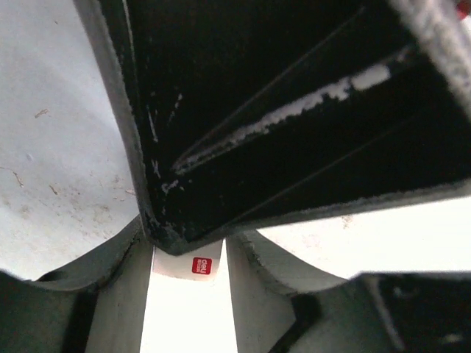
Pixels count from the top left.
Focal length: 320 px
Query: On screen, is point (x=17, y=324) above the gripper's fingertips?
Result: No
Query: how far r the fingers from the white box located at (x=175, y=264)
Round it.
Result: Roughly 2 cm
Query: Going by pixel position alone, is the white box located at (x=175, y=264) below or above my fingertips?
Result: Below
